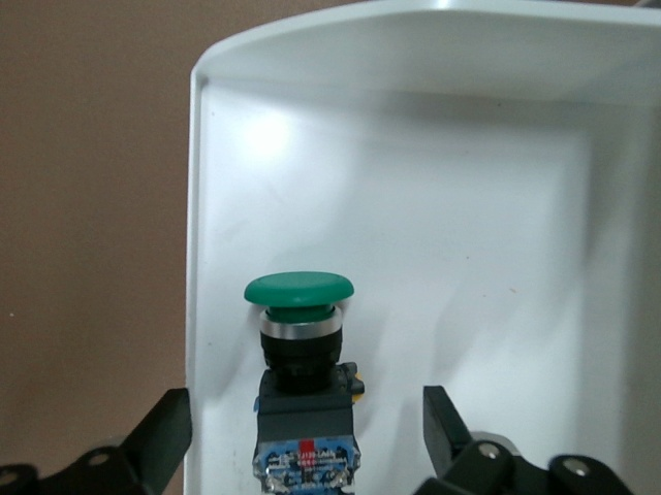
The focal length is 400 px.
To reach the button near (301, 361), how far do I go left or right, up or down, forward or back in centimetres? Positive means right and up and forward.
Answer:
[0.0, 2.6, -2.8]
